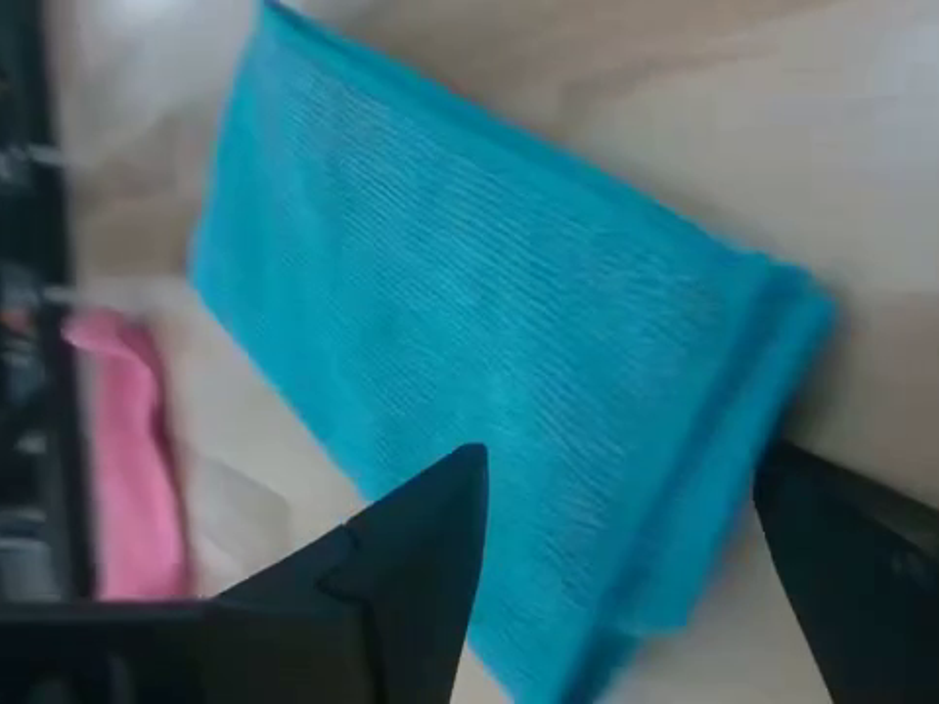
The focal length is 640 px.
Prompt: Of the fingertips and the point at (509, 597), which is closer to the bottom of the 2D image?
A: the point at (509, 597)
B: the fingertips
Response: A

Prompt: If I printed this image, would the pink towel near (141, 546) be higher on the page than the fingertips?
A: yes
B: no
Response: B

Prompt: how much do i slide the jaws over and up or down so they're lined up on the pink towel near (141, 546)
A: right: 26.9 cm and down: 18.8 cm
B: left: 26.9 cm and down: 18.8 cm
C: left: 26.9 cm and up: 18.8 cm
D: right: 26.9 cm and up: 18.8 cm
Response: B

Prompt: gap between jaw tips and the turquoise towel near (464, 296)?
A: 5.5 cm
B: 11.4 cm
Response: A

